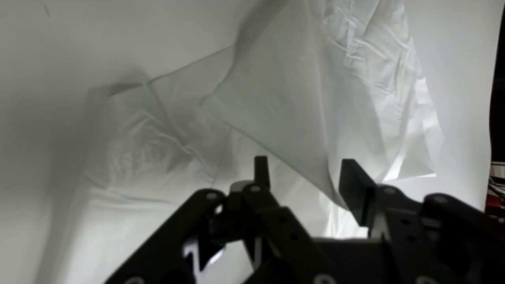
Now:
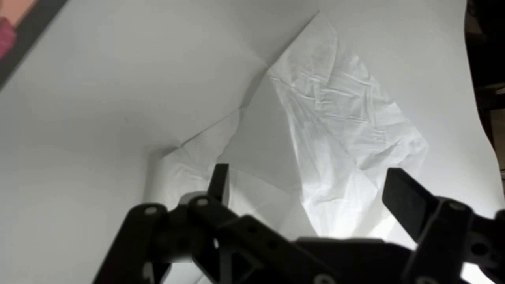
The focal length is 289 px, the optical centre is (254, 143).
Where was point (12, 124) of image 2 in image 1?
out of view
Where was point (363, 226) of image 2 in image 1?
hidden
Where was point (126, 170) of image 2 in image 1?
[40, 106]
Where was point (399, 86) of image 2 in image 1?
[433, 58]
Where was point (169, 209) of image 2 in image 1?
[114, 182]
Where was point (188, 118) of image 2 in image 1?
[166, 35]
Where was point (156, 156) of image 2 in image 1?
[101, 90]
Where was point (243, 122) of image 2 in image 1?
[250, 61]
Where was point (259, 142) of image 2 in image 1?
[267, 97]
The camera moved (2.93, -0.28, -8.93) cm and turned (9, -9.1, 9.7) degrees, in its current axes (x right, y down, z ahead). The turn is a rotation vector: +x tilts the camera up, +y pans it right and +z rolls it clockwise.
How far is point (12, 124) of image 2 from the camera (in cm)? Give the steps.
In image 1: out of view, so can't triangulate
Depth ~ 19.9 cm
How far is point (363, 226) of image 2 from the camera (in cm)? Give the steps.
In image 1: hidden, so can't triangulate
Depth ~ 31.5 cm
